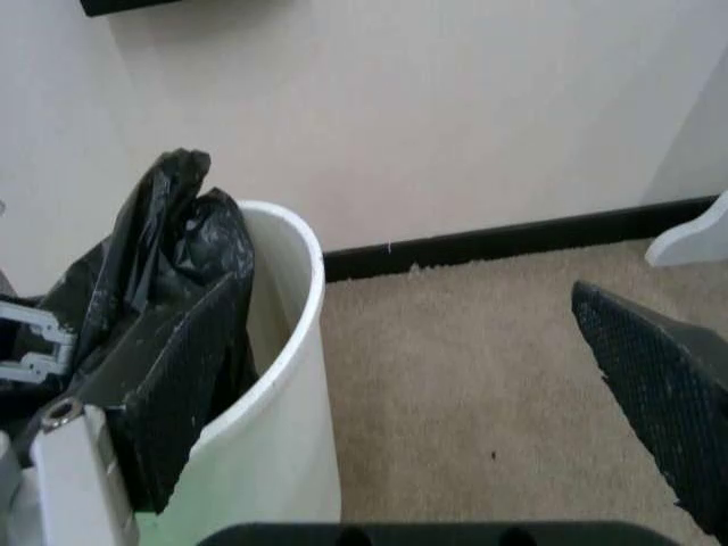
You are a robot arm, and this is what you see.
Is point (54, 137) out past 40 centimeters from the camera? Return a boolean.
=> True
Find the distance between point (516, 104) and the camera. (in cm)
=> Depth: 59.5 centimeters.
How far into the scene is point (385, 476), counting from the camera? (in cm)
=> 47.9 centimeters.
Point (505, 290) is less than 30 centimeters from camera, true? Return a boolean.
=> False
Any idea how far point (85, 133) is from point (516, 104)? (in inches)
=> Close to 28.2 inches.
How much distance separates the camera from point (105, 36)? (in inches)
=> 21.7 inches from the camera.
